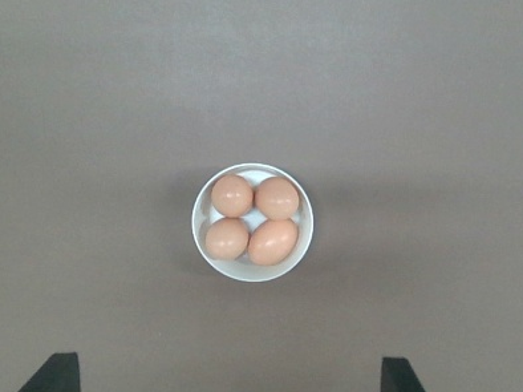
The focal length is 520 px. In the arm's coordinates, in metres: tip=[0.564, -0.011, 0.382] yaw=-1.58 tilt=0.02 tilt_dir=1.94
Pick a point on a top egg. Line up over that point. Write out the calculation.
Top egg: pixel (275, 199)
Where the gripper would land: (262, 201)
Offset right in the image: about 0.013 m
Offset up in the image: about 0.001 m
Image right, in the arm's axes = (cos(yaw), sin(yaw)) = (cos(-1.58), sin(-1.58)) = (-0.009, -1.000)
Image up, in the arm's axes = (-sin(yaw), cos(yaw)) = (1.000, -0.009)
Move = offset right * image right + offset up * image up = 0.013 * (-0.009, -1.000) + 0.001 * (1.000, -0.009) = (0.001, -0.013) m
New position = tip + move = (0.564, -0.011) + (0.001, -0.013) = (0.565, -0.024) m
Length of the move = sqrt(0.001^2 + (-0.013)^2) = 0.013 m
Lined up to begin with (within 0.02 m)? 0.013 < 0.02, so yes
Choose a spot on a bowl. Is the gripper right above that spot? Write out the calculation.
Bowl: pixel (243, 270)
Where the gripper would land: (262, 201)
Offset right in the image: about -0.019 m
Offset up in the image: about -0.072 m
Image right, in the arm's axes = (cos(yaw), sin(yaw)) = (cos(-1.58), sin(-1.58)) = (-0.009, -1.000)
Image up, in the arm's axes = (-sin(yaw), cos(yaw)) = (1.000, -0.009)
Move = offset right * image right + offset up * image up = -0.019 * (-0.009, -1.000) + (-0.072) * (1.000, -0.009) = (-0.072, 0.020) m
New position = tip + move = (0.564, -0.011) + (-0.072, 0.020) = (0.492, 0.009) m
Length of the move = sqrt((-0.072)^2 + 0.020^2) = 0.075 m
Lined up (within 0.02 m)? 0.075 >= 0.02, so no
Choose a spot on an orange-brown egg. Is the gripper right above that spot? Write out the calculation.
Orange-brown egg: pixel (226, 243)
Where the gripper would land: (262, 201)
Offset right in the image: about -0.035 m
Offset up in the image: about -0.040 m
Image right, in the arm's axes = (cos(yaw), sin(yaw)) = (cos(-1.58), sin(-1.58)) = (-0.009, -1.000)
Image up, in the arm's axes = (-sin(yaw), cos(yaw)) = (1.000, -0.009)
Move = offset right * image right + offset up * image up = -0.035 * (-0.009, -1.000) + (-0.040) * (1.000, -0.009) = (-0.040, 0.035) m
New position = tip + move = (0.564, -0.011) + (-0.040, 0.035) = (0.524, 0.024) m
Length of the move = sqrt((-0.040)^2 + 0.035^2) = 0.053 m
Lined up (within 0.02 m)? 0.053 >= 0.02, so no
